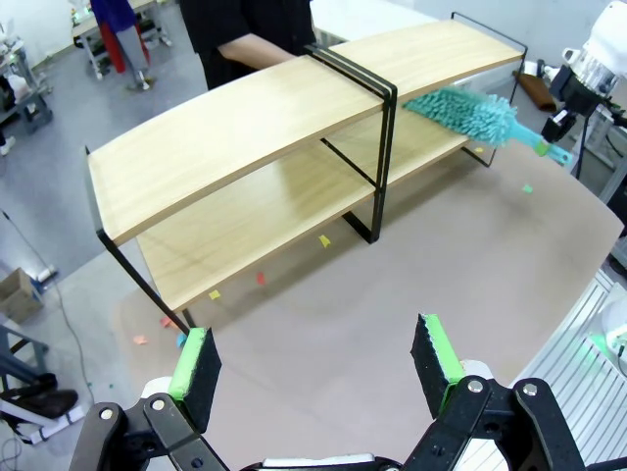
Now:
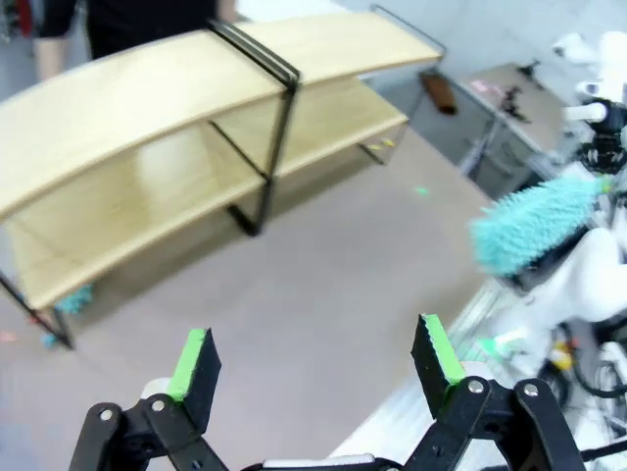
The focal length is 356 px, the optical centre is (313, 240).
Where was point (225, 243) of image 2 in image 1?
[346, 250]
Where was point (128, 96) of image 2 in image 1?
[247, 121]
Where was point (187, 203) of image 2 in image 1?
[308, 213]
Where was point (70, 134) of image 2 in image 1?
[199, 156]
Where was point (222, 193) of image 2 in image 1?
[338, 204]
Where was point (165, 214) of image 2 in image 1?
[288, 223]
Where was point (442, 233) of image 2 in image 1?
[549, 228]
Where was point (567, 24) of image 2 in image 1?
out of view
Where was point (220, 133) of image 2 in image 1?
[332, 148]
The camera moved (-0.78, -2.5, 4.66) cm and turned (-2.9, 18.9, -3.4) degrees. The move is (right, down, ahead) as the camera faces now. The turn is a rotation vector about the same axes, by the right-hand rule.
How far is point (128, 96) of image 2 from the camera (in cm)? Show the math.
Match in image 1: (247, 121)
Lens distortion: too large to triangulate
Depth by eye ≈ 35.0 cm
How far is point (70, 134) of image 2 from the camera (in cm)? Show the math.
Match in image 1: (199, 156)
Lens distortion: too large to triangulate
Depth by eye ≈ 30.1 cm
